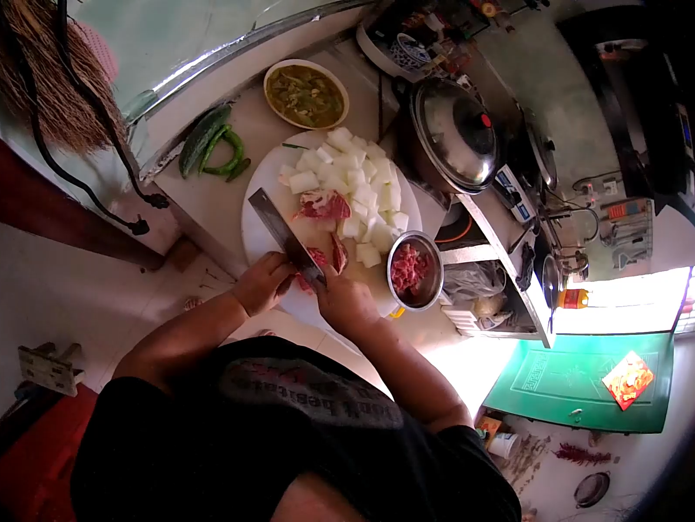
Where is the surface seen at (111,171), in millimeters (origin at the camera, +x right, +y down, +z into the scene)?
(-374, -142, 283)

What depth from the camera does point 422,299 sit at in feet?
1.91

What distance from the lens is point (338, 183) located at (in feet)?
1.61

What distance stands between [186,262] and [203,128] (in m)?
0.80

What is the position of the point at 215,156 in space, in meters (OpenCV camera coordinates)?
(-0.238, -0.192, 0.418)

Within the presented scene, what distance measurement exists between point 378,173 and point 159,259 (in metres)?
0.96

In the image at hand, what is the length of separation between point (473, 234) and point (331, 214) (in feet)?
2.75

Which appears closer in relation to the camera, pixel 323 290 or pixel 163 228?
pixel 323 290

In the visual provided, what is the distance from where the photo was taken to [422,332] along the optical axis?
1.72 meters

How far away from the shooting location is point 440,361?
176.5cm

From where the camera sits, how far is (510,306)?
4.682 feet

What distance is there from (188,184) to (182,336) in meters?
0.28

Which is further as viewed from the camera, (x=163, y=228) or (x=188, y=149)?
(x=163, y=228)

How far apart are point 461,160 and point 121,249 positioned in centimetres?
117.5

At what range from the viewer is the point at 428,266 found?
0.60m

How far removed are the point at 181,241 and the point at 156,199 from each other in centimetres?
70.0

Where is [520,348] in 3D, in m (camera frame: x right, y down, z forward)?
(1.662, 0.832, 2.038)

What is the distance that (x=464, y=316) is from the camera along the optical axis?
1.54m

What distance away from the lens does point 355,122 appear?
555 millimetres

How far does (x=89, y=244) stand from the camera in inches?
21.04
